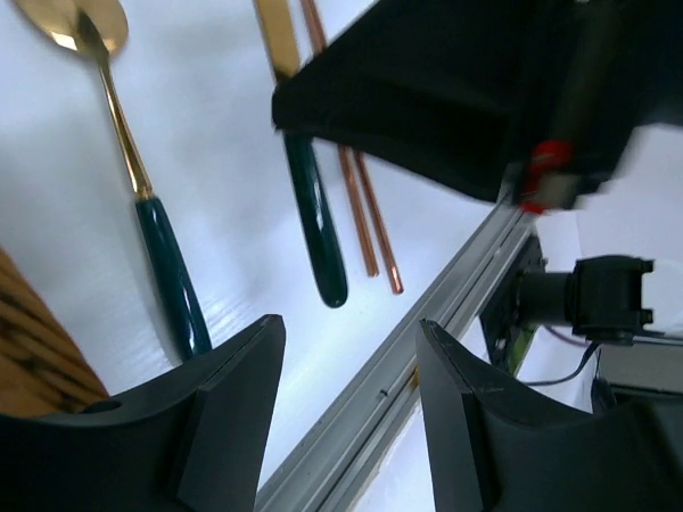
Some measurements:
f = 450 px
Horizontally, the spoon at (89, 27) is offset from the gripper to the left.
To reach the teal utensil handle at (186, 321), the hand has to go left.
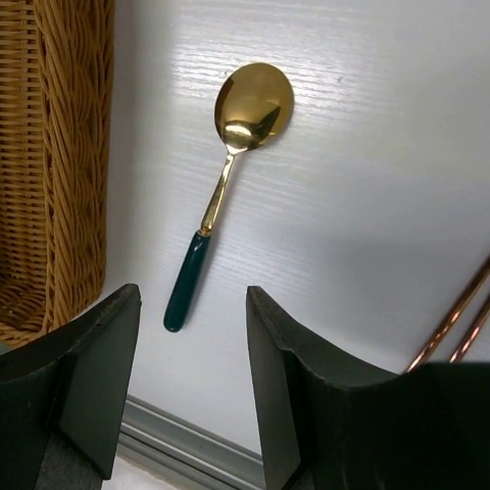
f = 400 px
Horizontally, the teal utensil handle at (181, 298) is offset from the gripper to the left.
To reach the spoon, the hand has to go right.
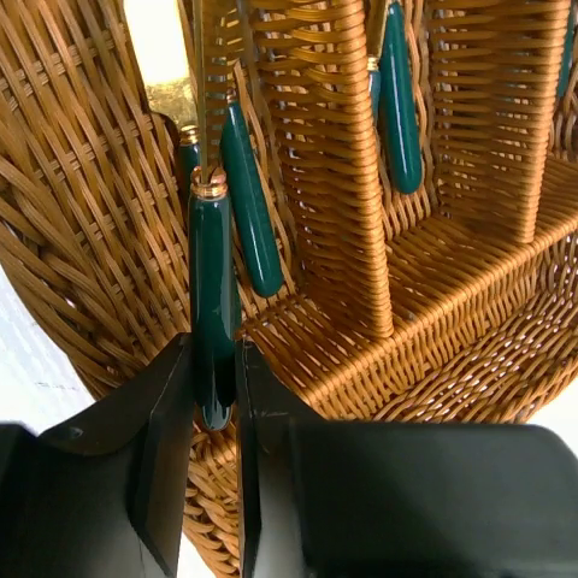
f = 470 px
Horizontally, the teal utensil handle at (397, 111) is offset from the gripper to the right.
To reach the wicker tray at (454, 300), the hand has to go right.
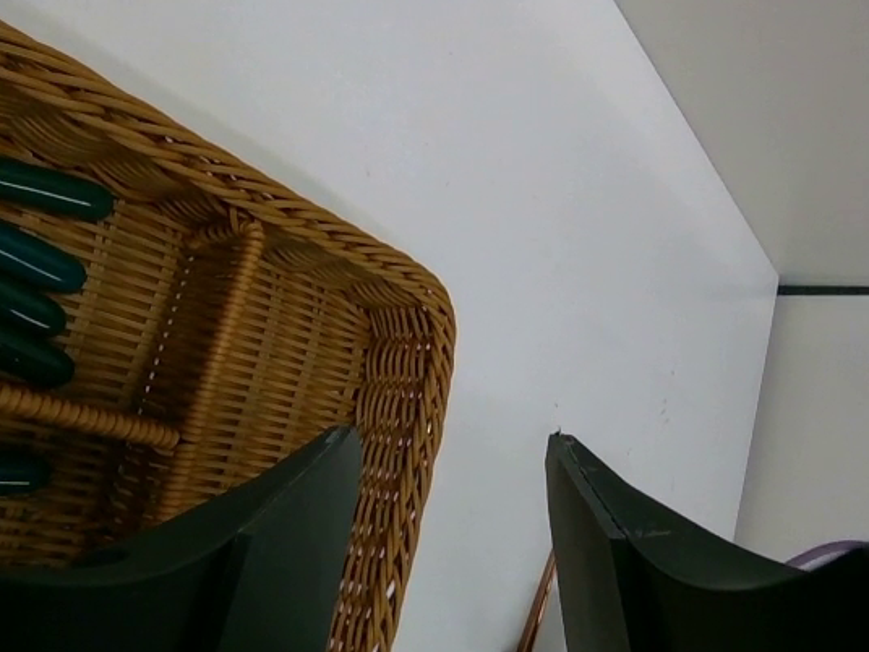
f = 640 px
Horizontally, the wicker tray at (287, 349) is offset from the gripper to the left.
